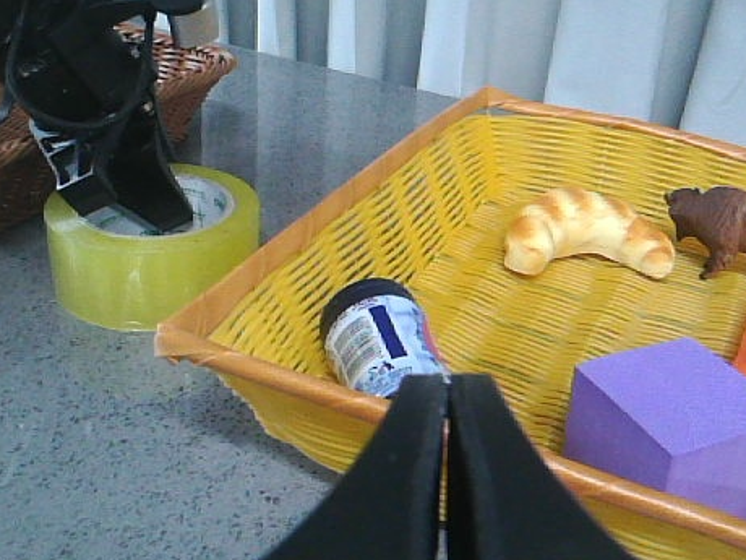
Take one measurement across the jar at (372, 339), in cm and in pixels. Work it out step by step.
Physical size ≈ 4.2 cm
Opposite edges: (329, 359), (425, 317)
Apparent size = √((425 - 329)² + (359 - 317)²) = 105 px
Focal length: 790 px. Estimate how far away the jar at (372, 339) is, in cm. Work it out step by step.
Distance from the camera = focal length × physical size / apparent size = 790 × 4.2 / 105 = 31.6 cm
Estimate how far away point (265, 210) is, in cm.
49.3
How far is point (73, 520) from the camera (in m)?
0.290
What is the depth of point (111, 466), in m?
0.312
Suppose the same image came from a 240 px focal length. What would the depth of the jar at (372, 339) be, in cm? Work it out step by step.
Distance from the camera = focal length × physical size / apparent size = 240 × 4.2 / 105 = 9.6 cm
